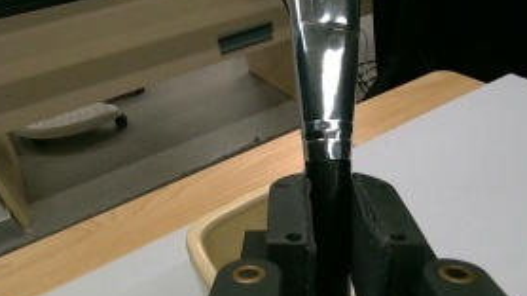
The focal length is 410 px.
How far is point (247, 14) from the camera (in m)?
1.403
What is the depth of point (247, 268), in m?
0.071
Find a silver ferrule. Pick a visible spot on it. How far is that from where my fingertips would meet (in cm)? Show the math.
Where the fingertips would meet: pixel (321, 213), depth: about 11.4 cm
Silver ferrule: pixel (323, 8), depth: about 9.1 cm
Ahead = object depth - fingertip depth = 9.1 - 11.4 = -2.3 cm
Right of the fingertips: about -0.2 cm
Down from the fingertips: about -4.7 cm
Total distance = sqrt(ahead^2 + right^2 + down^2) = sqrt((-2.3)^2 + (-0.2)^2 + (-4.7)^2) = 5.2 cm
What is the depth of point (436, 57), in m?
1.443
